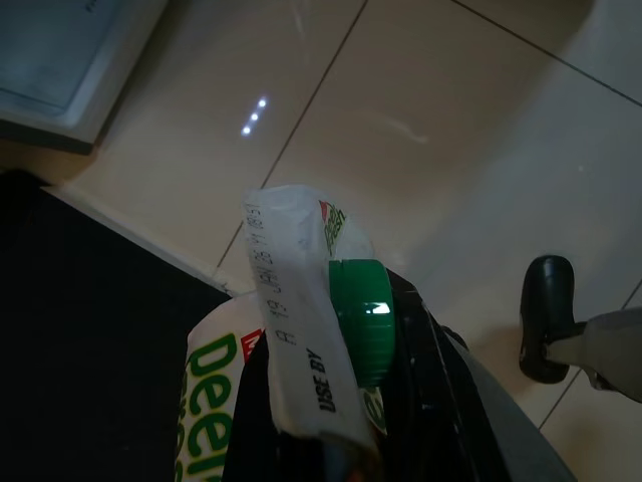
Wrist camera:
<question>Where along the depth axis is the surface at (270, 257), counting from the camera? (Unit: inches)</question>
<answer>2.9 in</answer>
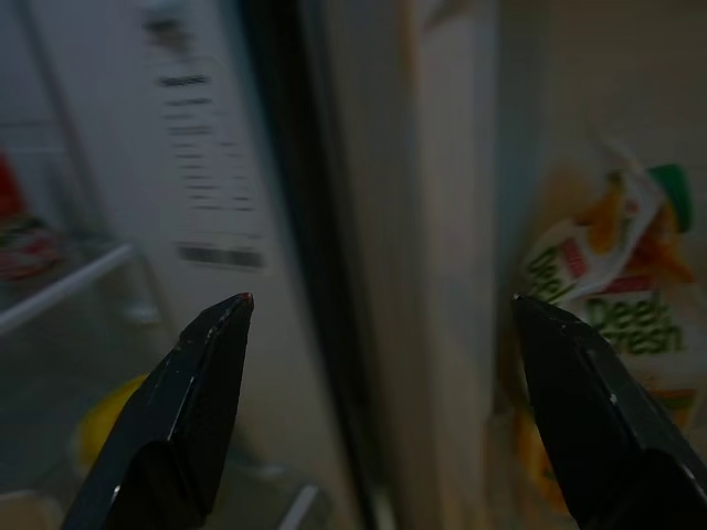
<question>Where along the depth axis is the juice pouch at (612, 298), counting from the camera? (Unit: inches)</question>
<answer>6.5 in</answer>
